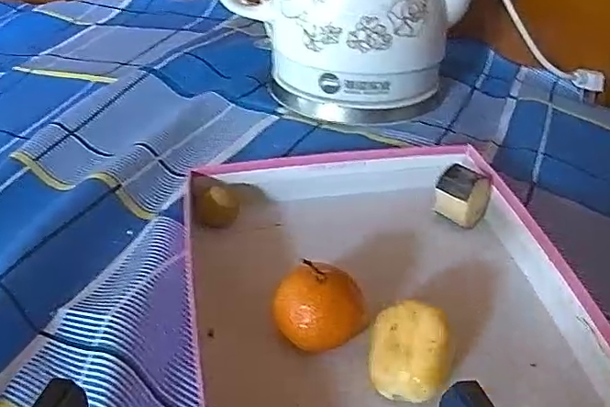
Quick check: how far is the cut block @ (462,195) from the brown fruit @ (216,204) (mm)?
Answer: 144 mm
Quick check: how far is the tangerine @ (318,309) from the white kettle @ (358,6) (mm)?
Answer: 249 mm
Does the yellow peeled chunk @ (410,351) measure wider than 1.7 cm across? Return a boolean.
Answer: true
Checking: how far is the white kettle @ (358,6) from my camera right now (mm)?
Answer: 389 mm
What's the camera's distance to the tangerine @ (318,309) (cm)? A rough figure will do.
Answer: 25 cm
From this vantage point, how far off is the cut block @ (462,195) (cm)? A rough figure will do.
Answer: 31 cm
